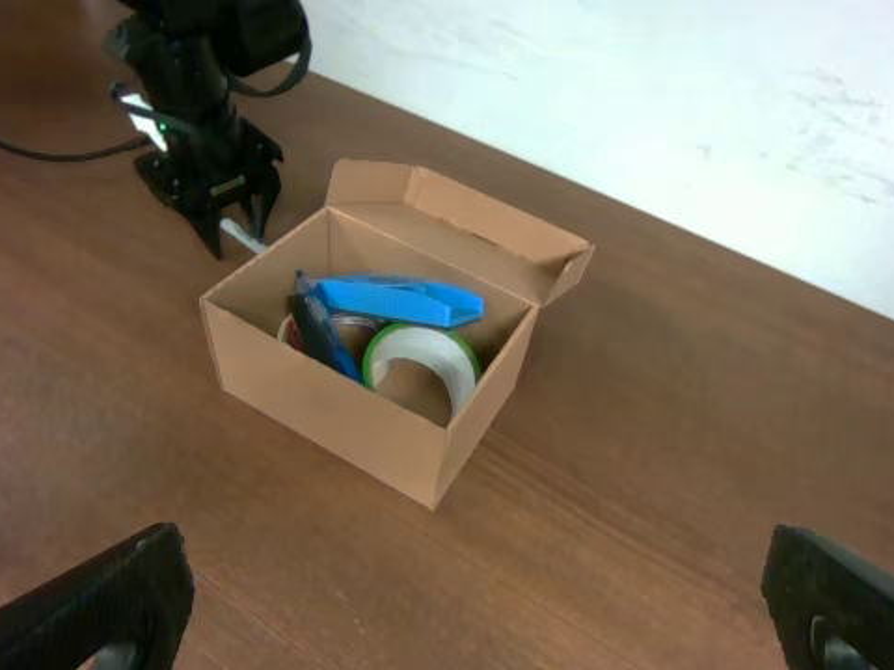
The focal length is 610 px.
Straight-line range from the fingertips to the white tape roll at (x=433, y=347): 37 cm.
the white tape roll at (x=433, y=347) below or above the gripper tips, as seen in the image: Above.
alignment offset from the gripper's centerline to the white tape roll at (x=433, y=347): Left by 4 cm; down by 13 cm.
